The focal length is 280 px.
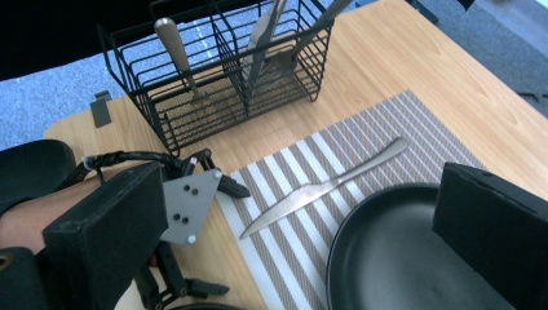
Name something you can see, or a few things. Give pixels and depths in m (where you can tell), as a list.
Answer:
- silver serrated table knife (323,187): 0.324 m
- smaller black plate (380,258): 0.281 m
- black wire cutlery basket (221,84)

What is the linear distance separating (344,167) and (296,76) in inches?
5.72

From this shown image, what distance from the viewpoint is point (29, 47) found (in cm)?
92.8

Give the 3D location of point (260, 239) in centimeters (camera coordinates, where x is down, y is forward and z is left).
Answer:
(9.1, 30.0, 1.4)

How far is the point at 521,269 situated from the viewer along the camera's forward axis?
6.2 cm

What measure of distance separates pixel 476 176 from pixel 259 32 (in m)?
0.289

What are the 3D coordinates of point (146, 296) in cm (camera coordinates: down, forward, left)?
(11.5, 22.4, 10.2)

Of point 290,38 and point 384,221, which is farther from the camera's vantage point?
point 384,221

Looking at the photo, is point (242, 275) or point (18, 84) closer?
point (242, 275)

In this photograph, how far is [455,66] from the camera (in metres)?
0.412

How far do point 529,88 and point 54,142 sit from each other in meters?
1.600

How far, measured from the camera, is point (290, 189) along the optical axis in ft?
1.071

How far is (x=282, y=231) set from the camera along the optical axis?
0.304 meters

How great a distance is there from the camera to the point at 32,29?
0.881 m

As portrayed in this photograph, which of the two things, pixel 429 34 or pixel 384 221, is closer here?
pixel 384 221

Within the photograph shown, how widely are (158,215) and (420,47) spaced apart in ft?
1.554

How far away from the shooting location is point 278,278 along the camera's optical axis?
0.926 feet

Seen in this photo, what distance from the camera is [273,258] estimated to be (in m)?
0.291
